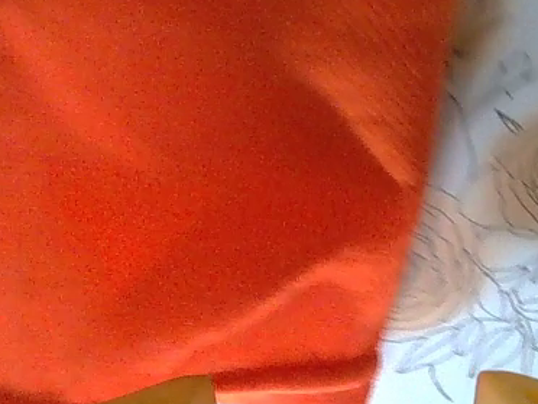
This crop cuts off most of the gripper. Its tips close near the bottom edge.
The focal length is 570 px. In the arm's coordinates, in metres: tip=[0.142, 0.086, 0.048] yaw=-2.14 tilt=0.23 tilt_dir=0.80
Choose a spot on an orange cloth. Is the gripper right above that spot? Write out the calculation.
Orange cloth: pixel (159, 54)
Spot straight below the gripper: (375, 305)
Error right in the image ≈ -0.042 m
Error up in the image ≈ 0.051 m
Image right, in the arm's axes = (cos(yaw), sin(yaw)) = (cos(-2.14), sin(-2.14)) = (-0.539, -0.842)
Image up, in the arm's axes = (-sin(yaw), cos(yaw)) = (0.842, -0.539)
Move = error right × image right + error up × image up = -0.042 × (-0.539, -0.842) + 0.051 × (0.842, -0.539) = (0.066, 0.008) m
Goal = tip + move = (0.142, 0.086) + (0.066, 0.008) = (0.208, 0.094) m
Length of the move = √(0.066² + 0.008²) = 0.066 m
Lined up (within 0.02 m)? 0.066 ≥ 0.02, so no
